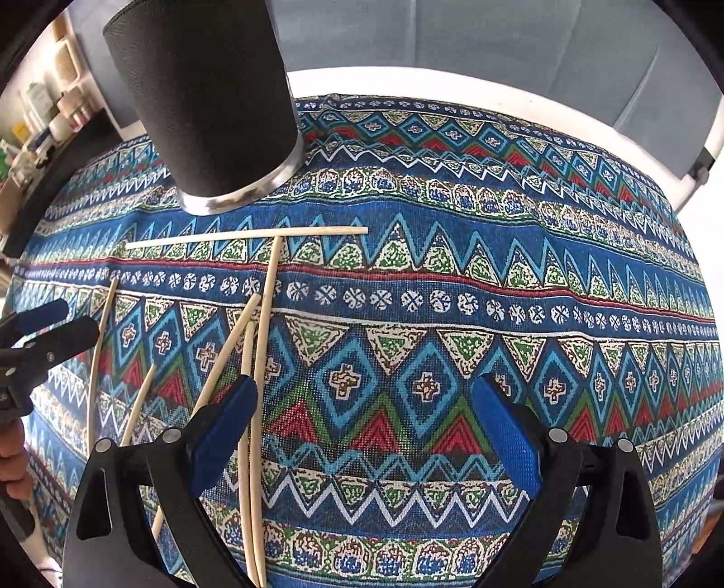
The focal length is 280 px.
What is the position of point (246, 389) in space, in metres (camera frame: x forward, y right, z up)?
(0.099, -0.045, -0.034)

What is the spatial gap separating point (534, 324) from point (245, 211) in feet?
0.63

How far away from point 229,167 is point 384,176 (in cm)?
10.4

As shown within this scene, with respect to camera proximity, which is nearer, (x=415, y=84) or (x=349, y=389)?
(x=349, y=389)

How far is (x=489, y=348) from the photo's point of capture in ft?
0.41

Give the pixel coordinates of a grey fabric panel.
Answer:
(498, 45)

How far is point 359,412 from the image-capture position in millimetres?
117

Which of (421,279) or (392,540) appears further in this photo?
(421,279)

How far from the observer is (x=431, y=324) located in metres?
0.13

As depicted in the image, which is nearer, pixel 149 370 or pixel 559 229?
pixel 149 370

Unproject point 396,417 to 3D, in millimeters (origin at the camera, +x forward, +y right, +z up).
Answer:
(115, 15, -51)

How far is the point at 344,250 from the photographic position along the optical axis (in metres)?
0.15

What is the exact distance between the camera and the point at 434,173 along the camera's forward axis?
0.582 ft

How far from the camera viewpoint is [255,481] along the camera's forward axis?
0.10 metres

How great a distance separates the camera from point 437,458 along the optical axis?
10.6 cm

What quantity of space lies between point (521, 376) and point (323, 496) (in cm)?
11.0

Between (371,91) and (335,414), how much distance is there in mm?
378

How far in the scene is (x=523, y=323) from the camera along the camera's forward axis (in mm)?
132
